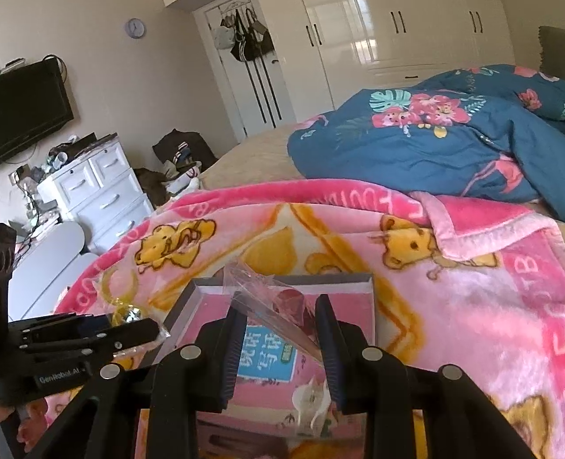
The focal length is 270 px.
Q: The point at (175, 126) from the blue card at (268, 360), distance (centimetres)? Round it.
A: 260 cm
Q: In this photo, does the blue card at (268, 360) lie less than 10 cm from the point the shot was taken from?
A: No
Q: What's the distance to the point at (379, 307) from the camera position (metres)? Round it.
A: 0.35 m
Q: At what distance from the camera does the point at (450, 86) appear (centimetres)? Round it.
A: 81 cm
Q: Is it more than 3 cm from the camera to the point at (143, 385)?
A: Yes
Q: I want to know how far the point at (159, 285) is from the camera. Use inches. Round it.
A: 20 in
